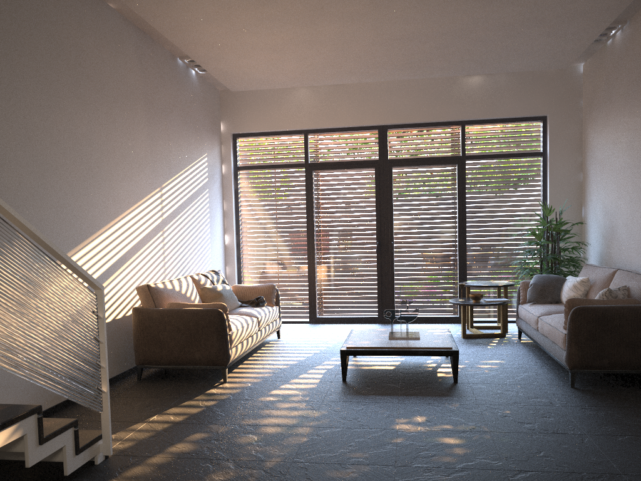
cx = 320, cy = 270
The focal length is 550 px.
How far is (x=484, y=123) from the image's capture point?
787 cm

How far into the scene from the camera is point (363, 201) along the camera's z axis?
27.1 feet

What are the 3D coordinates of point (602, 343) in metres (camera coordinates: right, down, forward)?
(2.30, 0.59, 4.52)

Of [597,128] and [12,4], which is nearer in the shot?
[12,4]

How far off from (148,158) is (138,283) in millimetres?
1365

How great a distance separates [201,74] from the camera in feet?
24.7

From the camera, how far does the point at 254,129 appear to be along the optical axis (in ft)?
27.1

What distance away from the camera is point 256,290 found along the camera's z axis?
702cm

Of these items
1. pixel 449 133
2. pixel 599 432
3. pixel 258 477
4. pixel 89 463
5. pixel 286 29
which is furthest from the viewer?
pixel 449 133

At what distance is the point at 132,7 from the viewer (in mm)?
4991

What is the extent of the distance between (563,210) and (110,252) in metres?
5.92

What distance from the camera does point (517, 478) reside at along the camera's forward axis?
9.68 feet

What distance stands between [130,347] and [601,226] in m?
5.73

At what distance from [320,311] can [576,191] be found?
4012 mm

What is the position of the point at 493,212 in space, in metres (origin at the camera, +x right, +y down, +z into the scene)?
(2.50, -0.84, 8.00)

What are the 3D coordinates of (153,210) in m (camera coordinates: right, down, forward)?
(-1.83, -0.66, 6.05)

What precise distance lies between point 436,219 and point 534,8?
3.37 meters

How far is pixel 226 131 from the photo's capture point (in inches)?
328

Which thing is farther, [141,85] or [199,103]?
[199,103]

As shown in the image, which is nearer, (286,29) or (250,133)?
(286,29)

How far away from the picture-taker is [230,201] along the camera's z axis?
8.40 meters

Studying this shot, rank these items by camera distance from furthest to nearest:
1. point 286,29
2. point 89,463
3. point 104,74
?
point 286,29 → point 104,74 → point 89,463

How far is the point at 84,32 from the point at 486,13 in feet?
12.2
